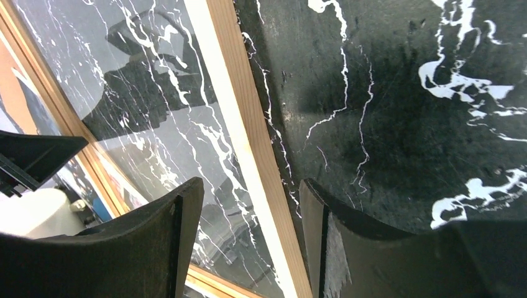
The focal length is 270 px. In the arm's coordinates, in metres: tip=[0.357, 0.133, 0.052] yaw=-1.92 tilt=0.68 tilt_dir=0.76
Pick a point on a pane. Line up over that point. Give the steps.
Pane: pixel (119, 46)
Going straight down, the gripper lands at: (287, 151)
Gap right in the picture ~ -0.165 m
Gap up in the picture ~ 0.045 m
Picture right, in the arm's axes = (cos(yaw), sin(yaw)) = (cos(-1.92), sin(-1.92)) = (-0.342, -0.940)
Picture up, in the arm's axes = (-sin(yaw), cos(yaw)) = (0.940, -0.342)
Move = gap right * picture right + gap up * picture up = -0.165 * (-0.342, -0.940) + 0.045 * (0.940, -0.342) = (0.099, 0.140) m
Goal = tip + move = (0.357, 0.133) + (0.099, 0.140) = (0.456, 0.273) m
Length of the move = sqrt(0.099**2 + 0.140**2) = 0.171 m
Lined up to begin with (within 0.02 m)? 0.171 >= 0.02, so no
